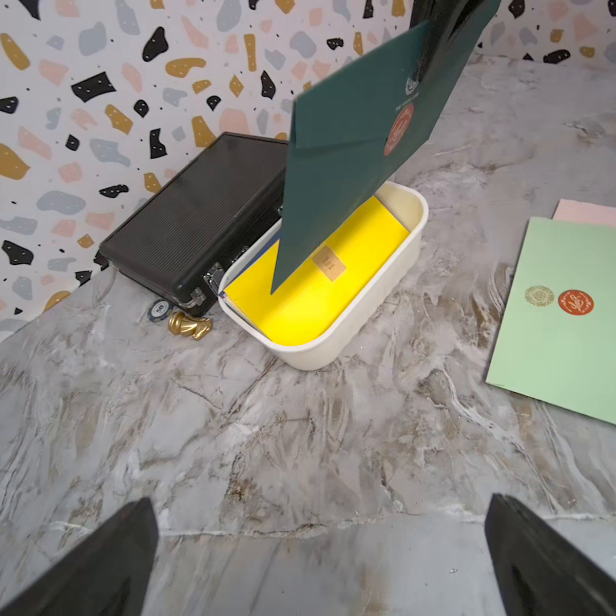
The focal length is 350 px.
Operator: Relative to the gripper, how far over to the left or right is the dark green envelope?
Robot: Roughly 1.5 cm to the right for the dark green envelope.
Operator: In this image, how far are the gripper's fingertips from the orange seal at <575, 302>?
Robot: 36.5 cm, roughly.
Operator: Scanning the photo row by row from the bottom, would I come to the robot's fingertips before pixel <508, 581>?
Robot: No.
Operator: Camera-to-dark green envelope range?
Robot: 18.3 cm, roughly.
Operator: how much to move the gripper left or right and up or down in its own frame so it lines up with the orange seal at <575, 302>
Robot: Aligning the claw with the orange seal at <575, 302> in the gripper frame takes 25.6 cm to the right and 5.3 cm down.
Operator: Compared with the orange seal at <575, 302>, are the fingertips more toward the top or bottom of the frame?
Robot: The fingertips are nearer the bottom of the frame than the orange seal at <575, 302>.
